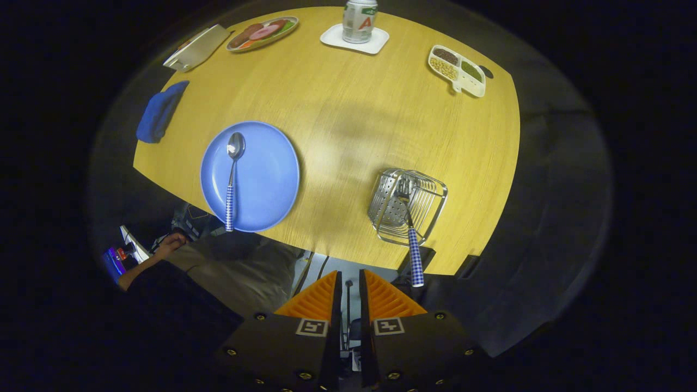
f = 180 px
How far is the spot at [318, 89] away from the spot at [433, 82] in centimetres? 22.9 cm or so.
I'd like the distance from the camera to the spot at [433, 82]. In centimetres, please. Somewhere near 25.2 cm.
From where this photo was taken, how far away is the blue plate located at [272, 179] in centimetres? Its depth is about 27.6 cm.
Looking at this photo, is the spot at [325, 113] or the spot at [505, 222] farther from where the picture was taken? The spot at [505, 222] is further.
What's the camera's distance to the spot at [318, 89] in centimetres? About 24.9 cm.
Estimate the distance that separates the spot at [471, 277] and the blue plate located at [272, 179]. In centimetres, please. The distance is about 52.2 cm.
